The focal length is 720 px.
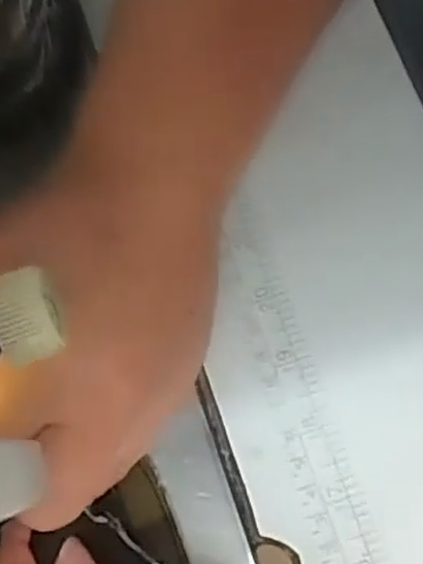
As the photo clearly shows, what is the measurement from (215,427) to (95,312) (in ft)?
0.276

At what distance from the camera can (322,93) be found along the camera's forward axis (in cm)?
29.3

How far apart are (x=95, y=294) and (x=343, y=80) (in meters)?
0.148

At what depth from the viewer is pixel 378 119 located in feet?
0.975

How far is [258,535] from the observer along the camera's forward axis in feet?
0.865

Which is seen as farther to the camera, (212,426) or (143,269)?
(212,426)

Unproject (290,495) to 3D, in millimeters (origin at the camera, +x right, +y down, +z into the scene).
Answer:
(28, 76, 265)

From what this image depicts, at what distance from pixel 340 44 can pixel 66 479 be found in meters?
0.199

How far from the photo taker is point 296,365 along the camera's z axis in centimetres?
27.3

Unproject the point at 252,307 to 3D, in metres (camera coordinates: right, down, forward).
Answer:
(0.016, 0.010, 0.278)

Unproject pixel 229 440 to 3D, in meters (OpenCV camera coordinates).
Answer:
(0.007, 0.058, 0.272)

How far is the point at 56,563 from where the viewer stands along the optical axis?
226mm

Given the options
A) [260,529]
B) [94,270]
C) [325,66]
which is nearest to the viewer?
[94,270]

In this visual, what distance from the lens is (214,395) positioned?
0.901ft

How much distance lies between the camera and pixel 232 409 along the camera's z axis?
27.3cm

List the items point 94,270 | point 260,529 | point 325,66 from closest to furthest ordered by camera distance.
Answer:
point 94,270
point 260,529
point 325,66

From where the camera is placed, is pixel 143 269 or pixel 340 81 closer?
pixel 143 269

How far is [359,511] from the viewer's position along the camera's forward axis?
0.262 m

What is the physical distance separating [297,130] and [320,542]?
0.513 ft

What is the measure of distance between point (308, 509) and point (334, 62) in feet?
0.572

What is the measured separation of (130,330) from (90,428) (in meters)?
0.030

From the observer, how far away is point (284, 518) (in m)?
0.264

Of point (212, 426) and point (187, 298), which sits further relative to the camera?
point (212, 426)
